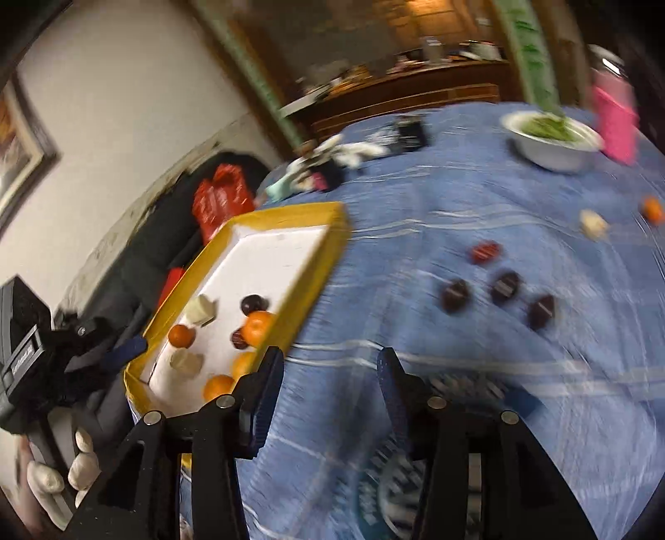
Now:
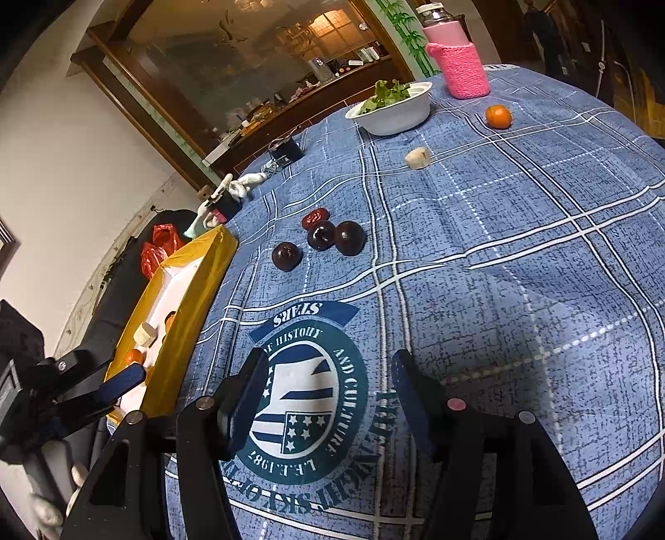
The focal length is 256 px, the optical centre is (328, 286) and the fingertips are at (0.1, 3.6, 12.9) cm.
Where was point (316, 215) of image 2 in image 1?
[492, 251]
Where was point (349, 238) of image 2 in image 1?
[547, 311]
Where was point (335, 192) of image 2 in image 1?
[508, 226]
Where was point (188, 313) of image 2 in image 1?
[287, 320]
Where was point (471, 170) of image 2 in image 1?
[640, 276]
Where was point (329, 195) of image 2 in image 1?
[500, 226]
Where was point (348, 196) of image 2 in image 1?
[527, 240]
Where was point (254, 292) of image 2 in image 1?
[401, 329]
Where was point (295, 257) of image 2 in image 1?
[465, 301]
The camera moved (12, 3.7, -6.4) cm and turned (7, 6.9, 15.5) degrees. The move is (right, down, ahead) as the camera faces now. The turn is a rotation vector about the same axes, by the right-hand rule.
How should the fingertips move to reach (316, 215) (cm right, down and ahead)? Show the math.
In image 1: (492, 251)
Lens distortion: too large to triangulate
Depth by eye ≈ 26.7 cm
Right of the camera ≈ -1.2 cm
Down from the camera ≈ -7.6 cm
From the fingertips = (right, down, depth) - fingertips = (-1.2, -7.6, 26.7) - (0.1, 3.6, 12.9) = (-1.3, -11.2, 13.8) cm
Would closing now pinch that exact spot? no
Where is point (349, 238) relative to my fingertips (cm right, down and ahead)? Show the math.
In image 1: (547, 311)
Lens distortion: too large to triangulate
Depth by eye ≈ 20.4 cm
Right of the camera = (x - centre x) · depth / focal length = (349 - 328) · 20.4 / 256 = 1.7 cm
Down from the camera = (y - centre y) · depth / focal length = (238 - 286) · 20.4 / 256 = -3.8 cm
From the fingertips = (right, down, depth) - fingertips = (1.7, -3.8, 20.4) - (0.1, 3.6, 12.9) = (1.6, -7.4, 7.5) cm
Would closing now pinch that exact spot? no
